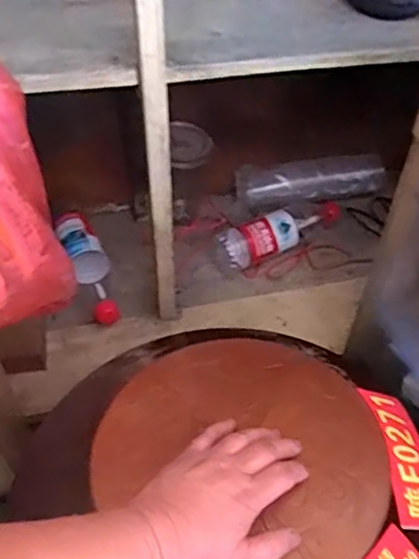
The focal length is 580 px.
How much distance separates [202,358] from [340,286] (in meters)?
0.445

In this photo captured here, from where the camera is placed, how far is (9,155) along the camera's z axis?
0.513 metres

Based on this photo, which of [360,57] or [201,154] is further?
[201,154]

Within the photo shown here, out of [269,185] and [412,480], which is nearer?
[412,480]

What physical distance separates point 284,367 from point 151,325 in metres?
0.363

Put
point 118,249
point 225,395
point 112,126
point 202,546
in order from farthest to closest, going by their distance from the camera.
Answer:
1. point 118,249
2. point 112,126
3. point 225,395
4. point 202,546

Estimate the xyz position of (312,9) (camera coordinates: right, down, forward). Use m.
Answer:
(0.120, -0.302, 0.707)

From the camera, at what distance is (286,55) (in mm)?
644

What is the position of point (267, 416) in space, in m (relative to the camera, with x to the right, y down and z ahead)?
(0.048, 0.113, 0.463)

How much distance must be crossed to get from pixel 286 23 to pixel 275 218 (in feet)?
0.929

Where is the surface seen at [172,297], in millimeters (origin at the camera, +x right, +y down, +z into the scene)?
(-51, 27, 824)

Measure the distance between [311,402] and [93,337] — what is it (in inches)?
16.83

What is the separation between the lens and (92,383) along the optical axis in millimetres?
587

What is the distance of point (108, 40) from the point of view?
2.229ft

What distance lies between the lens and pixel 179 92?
2.795 ft

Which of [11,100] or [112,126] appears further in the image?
[112,126]

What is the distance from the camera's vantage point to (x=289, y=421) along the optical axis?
0.460m

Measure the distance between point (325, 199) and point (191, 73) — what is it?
42.6cm

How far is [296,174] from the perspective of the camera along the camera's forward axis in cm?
98.2

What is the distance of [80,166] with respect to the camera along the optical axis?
86.3 cm

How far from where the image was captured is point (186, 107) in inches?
34.50

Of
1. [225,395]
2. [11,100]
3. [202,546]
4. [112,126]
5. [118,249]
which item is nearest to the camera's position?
[202,546]

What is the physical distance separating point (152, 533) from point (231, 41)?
504 millimetres
